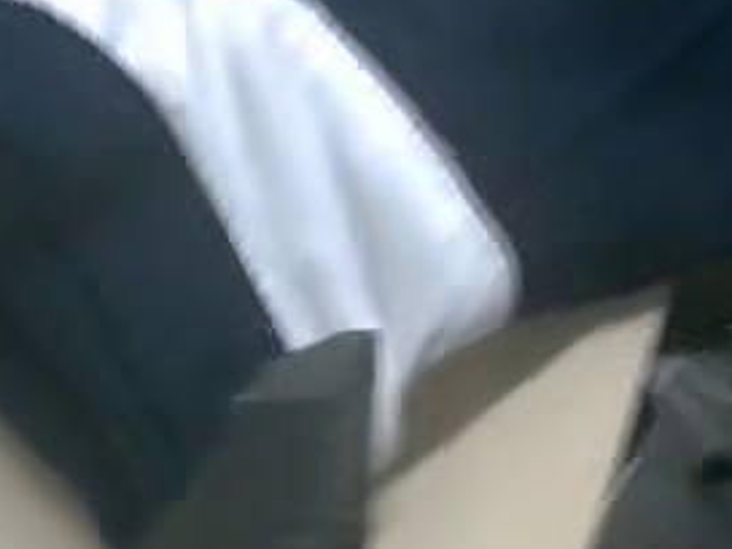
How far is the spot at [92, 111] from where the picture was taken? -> 0.153m
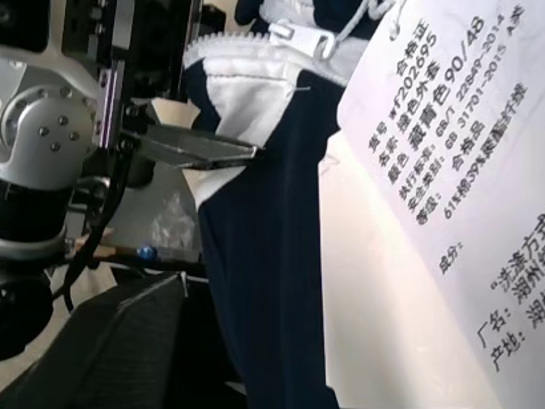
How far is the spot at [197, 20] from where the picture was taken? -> 0.245m
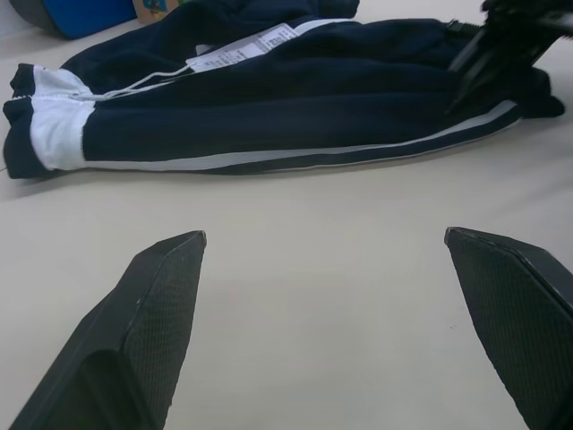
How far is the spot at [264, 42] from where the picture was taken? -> 0.308m
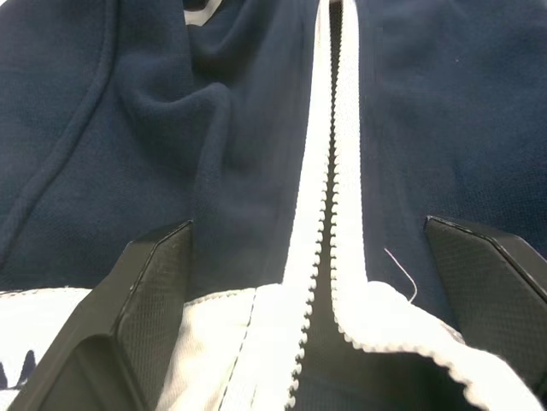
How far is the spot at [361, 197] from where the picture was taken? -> 0.102m
